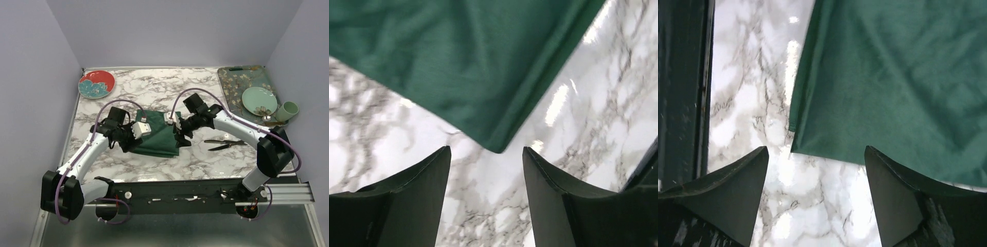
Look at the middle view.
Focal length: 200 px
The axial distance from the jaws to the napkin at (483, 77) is 90 mm.
